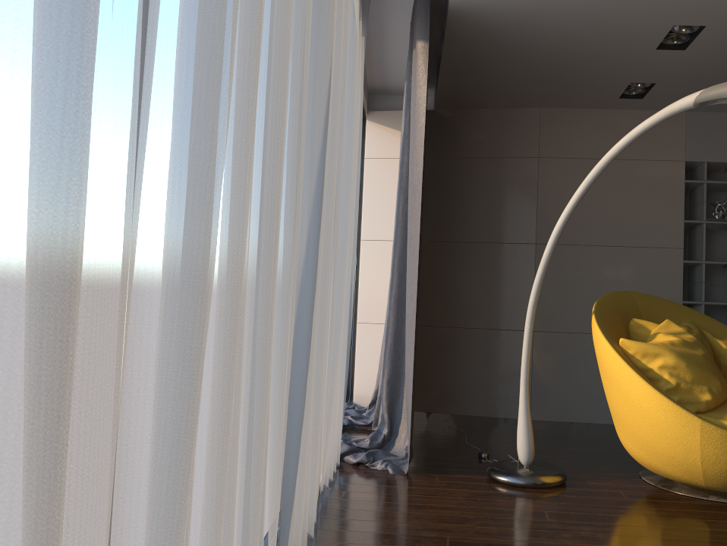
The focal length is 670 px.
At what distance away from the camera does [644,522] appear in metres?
2.70

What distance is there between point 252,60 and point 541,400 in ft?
14.9

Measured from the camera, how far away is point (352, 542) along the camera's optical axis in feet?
7.98

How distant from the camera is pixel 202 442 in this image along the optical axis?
1.05 metres

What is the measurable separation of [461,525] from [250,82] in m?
2.09

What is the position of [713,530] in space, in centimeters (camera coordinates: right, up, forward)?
(142, -105, 260)

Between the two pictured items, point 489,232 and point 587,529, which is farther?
point 489,232

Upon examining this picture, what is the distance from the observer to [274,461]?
1606 mm

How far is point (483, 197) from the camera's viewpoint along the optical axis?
536 cm

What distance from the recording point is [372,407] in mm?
4979

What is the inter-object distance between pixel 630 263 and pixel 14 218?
5158mm

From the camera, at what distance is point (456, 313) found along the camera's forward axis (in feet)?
17.6

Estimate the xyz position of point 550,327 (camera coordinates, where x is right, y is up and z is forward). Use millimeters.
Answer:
(1477, -433, 5167)

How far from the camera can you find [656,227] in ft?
16.7

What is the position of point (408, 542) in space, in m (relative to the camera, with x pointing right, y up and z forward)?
(0.16, -0.98, 2.44)

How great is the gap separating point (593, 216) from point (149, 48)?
4.87 meters

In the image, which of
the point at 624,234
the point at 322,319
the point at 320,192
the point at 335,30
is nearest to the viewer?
the point at 320,192

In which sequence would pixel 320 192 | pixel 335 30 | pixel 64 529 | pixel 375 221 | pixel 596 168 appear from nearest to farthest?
pixel 64 529 → pixel 320 192 → pixel 335 30 → pixel 596 168 → pixel 375 221

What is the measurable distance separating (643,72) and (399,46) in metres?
1.69

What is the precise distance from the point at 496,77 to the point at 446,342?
2103 mm

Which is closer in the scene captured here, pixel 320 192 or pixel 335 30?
pixel 320 192

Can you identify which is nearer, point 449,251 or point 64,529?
point 64,529

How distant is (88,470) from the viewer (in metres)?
0.67
